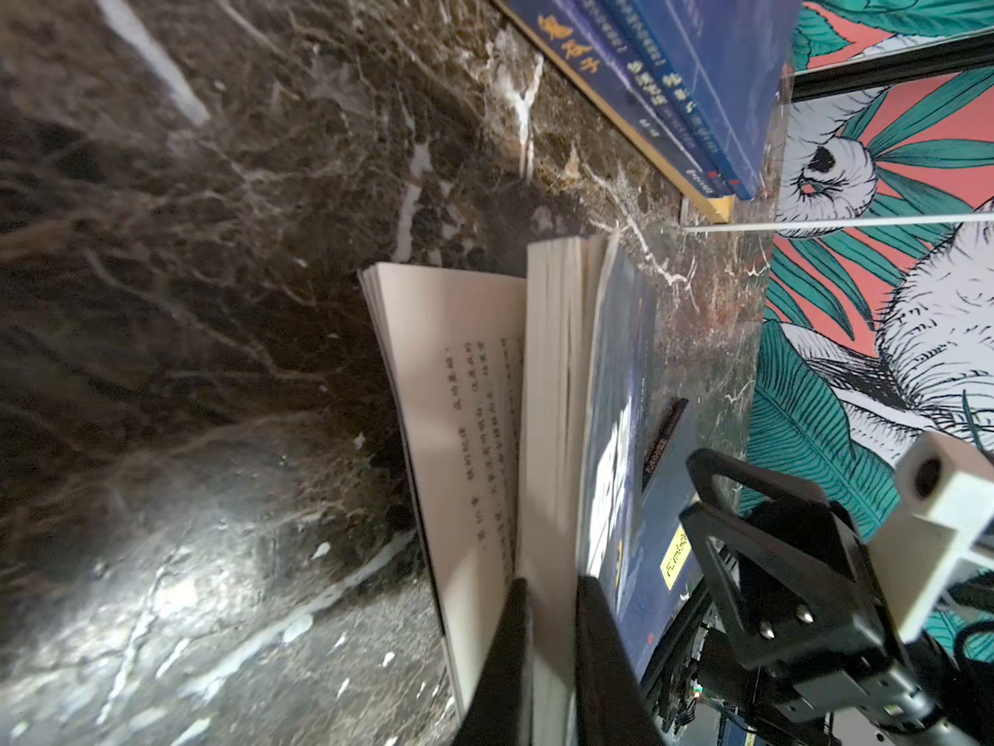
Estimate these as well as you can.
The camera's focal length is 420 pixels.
(1) The top navy book at x=721, y=40 gets reached by a sideways scan starting at the image centre if the scan goes which way, right or left?
Solution: Right
(2) A robot must reject the incorrect claim about distance to the camera. Which does it reject: the top navy book at x=721, y=40 is nearer or the yellow label at x=671, y=568 is nearer?
Solution: The yellow label is nearer
(3) To set a sponge in the opposite half of the image from the yellow label at x=671, y=568, should the robot put it in the right or left half?
Solution: Left
